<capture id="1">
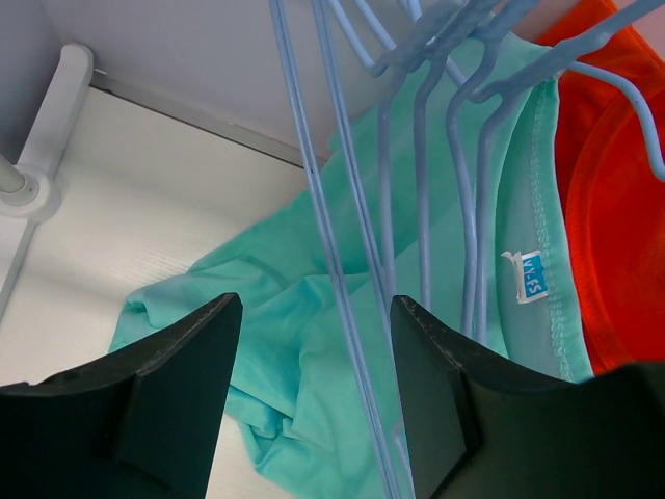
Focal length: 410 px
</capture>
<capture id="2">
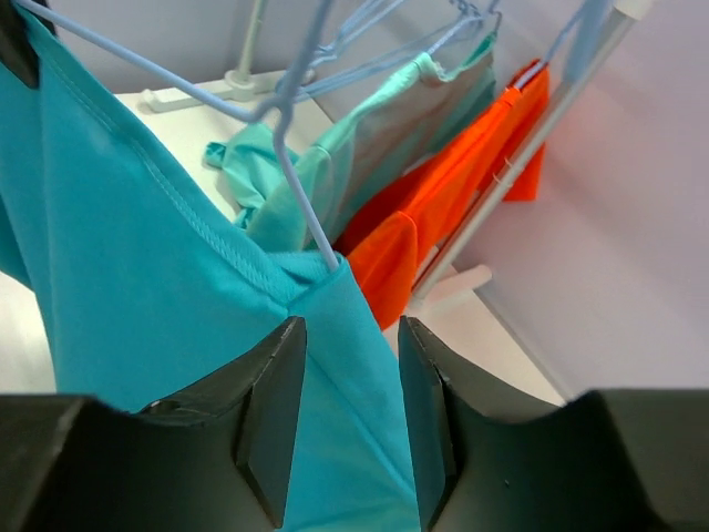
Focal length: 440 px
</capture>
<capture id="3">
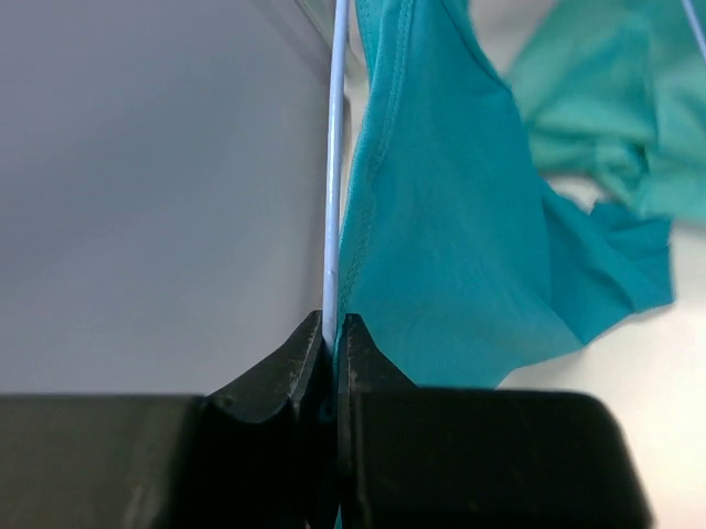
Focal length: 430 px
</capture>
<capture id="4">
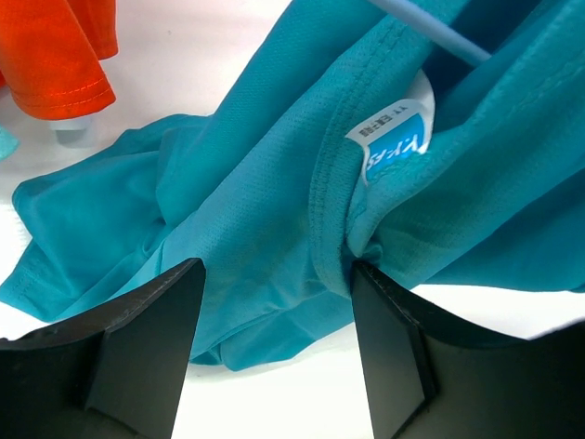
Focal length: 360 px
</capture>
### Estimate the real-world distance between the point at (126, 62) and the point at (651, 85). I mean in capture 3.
460 millimetres.

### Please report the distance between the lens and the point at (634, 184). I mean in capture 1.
231 millimetres.

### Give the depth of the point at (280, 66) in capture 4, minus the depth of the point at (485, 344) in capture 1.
-93 millimetres.

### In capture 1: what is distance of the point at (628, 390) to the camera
34 millimetres.

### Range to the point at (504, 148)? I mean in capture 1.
213 millimetres.

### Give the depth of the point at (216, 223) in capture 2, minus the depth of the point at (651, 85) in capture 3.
-215 millimetres.

